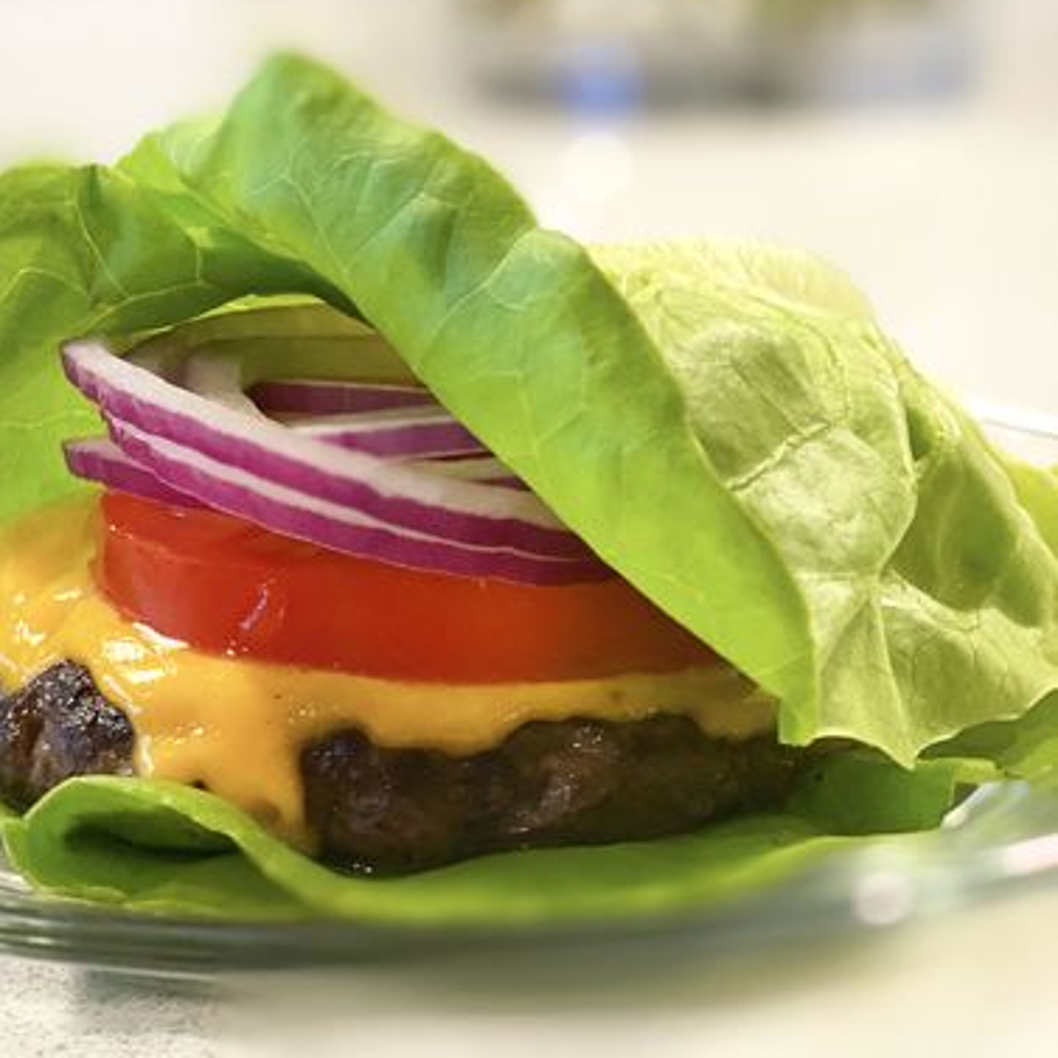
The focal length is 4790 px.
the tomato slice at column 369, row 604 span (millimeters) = 76
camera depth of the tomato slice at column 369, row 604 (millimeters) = 578
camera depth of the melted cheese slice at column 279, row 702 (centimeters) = 58
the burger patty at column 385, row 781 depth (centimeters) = 57
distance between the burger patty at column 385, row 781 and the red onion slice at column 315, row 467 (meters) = 0.04
